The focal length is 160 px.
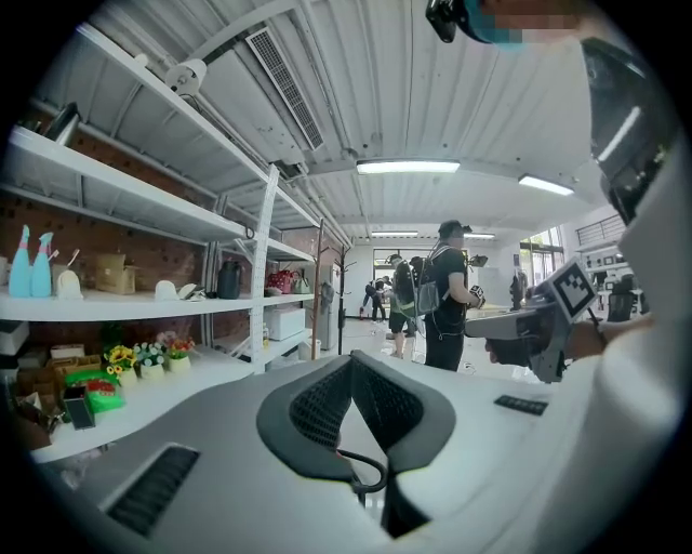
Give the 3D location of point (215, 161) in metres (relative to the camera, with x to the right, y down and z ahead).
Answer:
(-0.822, -0.722, 0.710)

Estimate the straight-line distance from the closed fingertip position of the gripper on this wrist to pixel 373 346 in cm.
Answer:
313.1

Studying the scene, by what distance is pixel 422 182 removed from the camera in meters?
2.35

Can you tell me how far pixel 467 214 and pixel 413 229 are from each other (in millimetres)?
1421

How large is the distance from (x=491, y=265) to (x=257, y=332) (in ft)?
20.87

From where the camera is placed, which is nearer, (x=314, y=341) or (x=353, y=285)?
(x=314, y=341)

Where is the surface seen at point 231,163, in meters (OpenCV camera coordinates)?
(-0.722, -0.710, 0.757)

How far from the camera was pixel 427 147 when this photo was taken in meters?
1.61

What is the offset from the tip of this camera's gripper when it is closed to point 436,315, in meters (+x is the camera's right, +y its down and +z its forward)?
(0.555, 0.185, 0.856)

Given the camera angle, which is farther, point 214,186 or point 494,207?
point 494,207

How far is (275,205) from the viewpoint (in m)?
1.35

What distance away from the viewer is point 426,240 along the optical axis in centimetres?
469.1

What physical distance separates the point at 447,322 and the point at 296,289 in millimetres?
1372

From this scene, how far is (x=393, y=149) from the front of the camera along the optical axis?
1.74 meters

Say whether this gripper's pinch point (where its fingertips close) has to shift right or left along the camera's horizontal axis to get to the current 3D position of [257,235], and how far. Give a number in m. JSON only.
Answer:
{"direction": "left", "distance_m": 0.582}

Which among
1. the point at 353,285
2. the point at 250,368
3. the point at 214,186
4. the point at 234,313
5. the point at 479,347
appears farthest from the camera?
the point at 353,285

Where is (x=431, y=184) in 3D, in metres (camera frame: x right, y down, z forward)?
(1.409, -1.598, 2.372)

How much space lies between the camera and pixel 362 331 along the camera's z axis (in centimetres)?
390.9

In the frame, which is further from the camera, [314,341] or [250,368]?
[314,341]

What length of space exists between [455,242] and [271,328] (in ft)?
5.42

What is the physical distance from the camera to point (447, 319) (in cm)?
92.1

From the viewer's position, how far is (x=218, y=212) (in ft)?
3.70

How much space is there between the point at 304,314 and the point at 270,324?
17.72 inches

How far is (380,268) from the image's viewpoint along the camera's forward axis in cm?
485.9

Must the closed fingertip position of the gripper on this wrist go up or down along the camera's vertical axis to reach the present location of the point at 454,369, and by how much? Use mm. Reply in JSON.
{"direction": "down", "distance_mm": 567}

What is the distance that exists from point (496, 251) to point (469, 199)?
3180 mm

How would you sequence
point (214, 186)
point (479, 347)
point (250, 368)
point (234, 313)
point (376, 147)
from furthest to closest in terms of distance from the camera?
point (479, 347) → point (376, 147) → point (234, 313) → point (214, 186) → point (250, 368)
